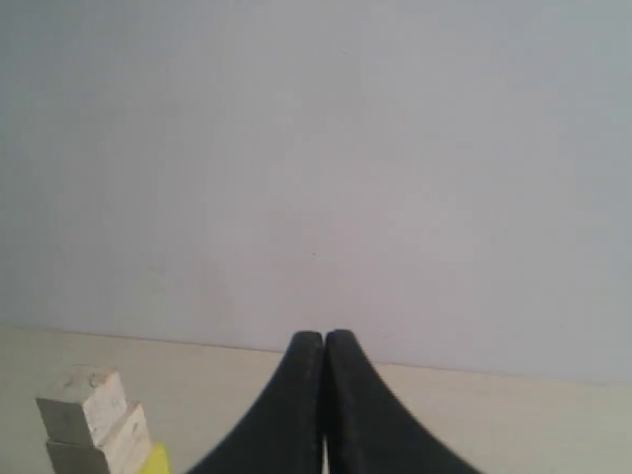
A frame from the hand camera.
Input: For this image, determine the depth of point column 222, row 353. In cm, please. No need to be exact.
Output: It's about 77 centimeters away.
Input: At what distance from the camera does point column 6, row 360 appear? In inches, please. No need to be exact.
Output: Somewhere near 31 inches.
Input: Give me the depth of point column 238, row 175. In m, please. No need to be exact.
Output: Estimated at 0.65 meters.
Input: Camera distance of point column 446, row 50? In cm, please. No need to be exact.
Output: 53 centimeters or so.
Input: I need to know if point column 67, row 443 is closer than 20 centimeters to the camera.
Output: nope
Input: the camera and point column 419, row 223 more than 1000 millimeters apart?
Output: nope
